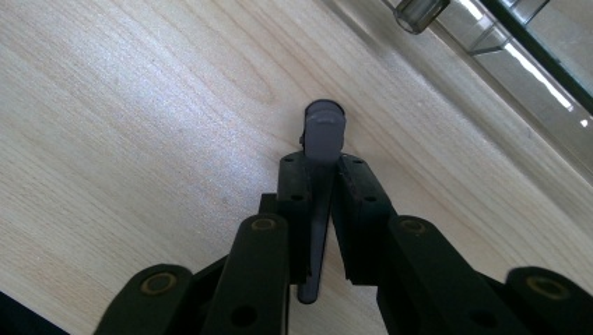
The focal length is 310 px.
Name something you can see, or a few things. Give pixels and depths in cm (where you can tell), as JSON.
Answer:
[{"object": "slim grey peg", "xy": [320, 173], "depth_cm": 8.9}, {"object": "small clear cylinder", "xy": [420, 13]}]

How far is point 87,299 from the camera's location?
0.415ft

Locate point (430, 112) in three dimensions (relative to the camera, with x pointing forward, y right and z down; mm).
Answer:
(102, 45, -19)

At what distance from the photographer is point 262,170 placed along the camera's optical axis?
11.0cm

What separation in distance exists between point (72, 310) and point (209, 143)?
0.319 ft

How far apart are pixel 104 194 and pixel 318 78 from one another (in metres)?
0.090

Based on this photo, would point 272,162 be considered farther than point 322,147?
Yes

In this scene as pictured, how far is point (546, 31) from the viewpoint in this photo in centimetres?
9.4

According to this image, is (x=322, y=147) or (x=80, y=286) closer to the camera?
(x=322, y=147)

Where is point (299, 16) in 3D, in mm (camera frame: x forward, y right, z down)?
(96, 1, -48)

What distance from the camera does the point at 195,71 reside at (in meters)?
0.102

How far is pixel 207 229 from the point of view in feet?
0.381

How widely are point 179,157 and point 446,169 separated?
0.095m

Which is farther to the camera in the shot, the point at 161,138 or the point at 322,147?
the point at 161,138

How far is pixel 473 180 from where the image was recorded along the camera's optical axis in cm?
10.7

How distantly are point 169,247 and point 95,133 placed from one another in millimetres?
50

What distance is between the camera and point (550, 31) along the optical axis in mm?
94

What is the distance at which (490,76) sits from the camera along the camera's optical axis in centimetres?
9.8
